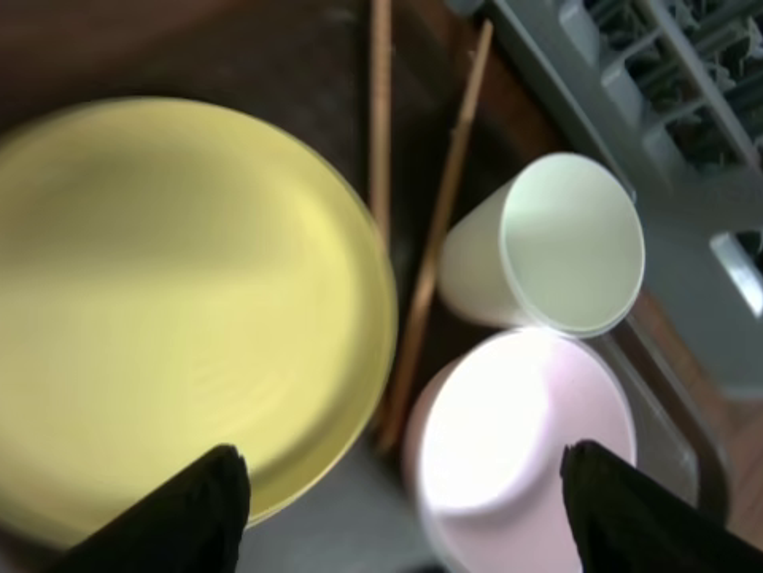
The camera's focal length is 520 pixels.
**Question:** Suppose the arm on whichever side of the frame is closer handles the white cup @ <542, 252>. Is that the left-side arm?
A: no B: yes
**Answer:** A

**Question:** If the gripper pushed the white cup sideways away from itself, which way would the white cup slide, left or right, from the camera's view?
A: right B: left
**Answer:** A

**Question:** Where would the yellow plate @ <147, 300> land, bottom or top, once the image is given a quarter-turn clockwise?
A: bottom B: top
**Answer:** B

